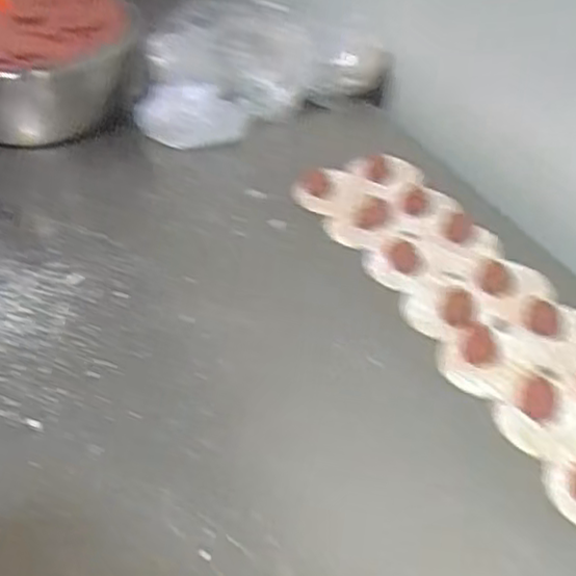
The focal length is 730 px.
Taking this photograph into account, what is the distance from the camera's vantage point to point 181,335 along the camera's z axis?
711 mm

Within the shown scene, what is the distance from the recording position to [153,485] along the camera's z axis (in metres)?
0.58

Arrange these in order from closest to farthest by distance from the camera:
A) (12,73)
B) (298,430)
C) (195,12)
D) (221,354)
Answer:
(298,430)
(221,354)
(12,73)
(195,12)

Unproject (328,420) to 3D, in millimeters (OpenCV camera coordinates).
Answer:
(34, 115, 631)

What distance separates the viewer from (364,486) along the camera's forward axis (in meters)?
0.58

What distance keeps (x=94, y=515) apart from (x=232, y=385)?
16.9cm

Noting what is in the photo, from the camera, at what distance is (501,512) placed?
1.833ft

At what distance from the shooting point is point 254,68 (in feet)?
3.44

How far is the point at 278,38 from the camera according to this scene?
0.99 meters

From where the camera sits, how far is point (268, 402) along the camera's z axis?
646 millimetres

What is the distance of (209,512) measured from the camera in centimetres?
56.1

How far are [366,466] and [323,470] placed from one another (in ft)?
0.12

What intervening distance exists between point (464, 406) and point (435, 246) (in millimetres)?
207

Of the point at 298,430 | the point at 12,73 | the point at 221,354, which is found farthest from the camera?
the point at 12,73

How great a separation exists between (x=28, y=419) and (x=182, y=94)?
498 mm

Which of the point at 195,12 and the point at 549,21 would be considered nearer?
the point at 549,21

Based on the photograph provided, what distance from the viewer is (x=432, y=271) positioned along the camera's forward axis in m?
0.76

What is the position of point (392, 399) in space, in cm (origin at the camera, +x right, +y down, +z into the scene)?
(9.1, 9.8, 64.1)

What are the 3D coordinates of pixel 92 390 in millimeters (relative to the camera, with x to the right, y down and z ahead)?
(-178, 93, 654)

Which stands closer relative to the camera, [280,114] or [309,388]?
[309,388]

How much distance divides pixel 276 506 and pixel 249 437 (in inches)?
2.84

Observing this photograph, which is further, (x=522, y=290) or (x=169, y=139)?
(x=169, y=139)

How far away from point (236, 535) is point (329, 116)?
2.083 ft
